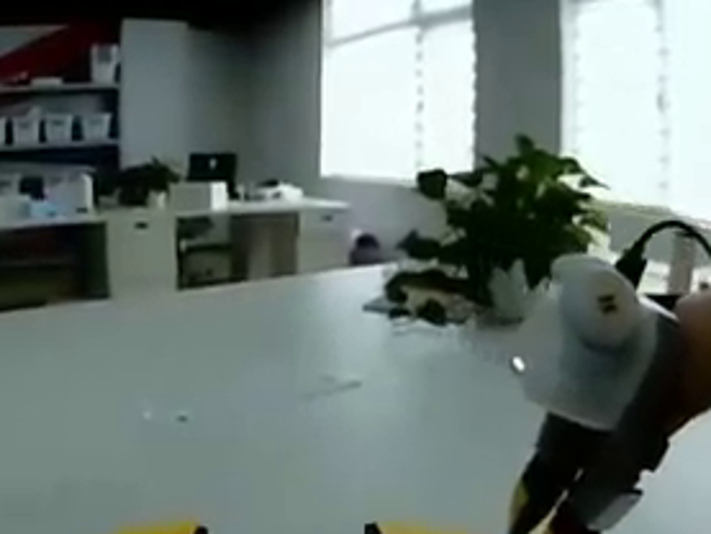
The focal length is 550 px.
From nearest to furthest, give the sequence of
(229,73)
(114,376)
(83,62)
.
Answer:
1. (114,376)
2. (83,62)
3. (229,73)

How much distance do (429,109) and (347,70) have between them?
3.965ft

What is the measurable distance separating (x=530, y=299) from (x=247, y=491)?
756 mm

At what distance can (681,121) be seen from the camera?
230.7cm

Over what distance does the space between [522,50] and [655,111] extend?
993mm

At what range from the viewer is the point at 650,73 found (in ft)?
7.920

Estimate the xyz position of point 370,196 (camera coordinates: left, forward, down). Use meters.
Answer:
(-0.137, 4.600, -0.598)

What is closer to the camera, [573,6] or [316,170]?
[573,6]

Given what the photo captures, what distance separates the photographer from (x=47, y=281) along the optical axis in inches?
165.04

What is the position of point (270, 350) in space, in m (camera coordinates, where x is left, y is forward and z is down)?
(0.136, 0.866, 0.135)

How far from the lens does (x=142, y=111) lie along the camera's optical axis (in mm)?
5846

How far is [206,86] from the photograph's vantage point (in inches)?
247.57

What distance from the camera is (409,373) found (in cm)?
79.6

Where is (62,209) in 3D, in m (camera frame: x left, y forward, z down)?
(1.914, 3.199, -0.398)

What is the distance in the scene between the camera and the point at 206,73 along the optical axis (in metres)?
6.260

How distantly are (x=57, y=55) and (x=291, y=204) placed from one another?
12.685ft

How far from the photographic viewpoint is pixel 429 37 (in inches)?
153.63

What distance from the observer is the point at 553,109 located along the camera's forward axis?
296.6 centimetres

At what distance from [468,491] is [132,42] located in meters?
6.522

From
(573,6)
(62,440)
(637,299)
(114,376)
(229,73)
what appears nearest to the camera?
(637,299)

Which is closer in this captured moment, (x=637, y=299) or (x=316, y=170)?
(x=637, y=299)

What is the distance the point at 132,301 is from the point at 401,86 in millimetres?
3596
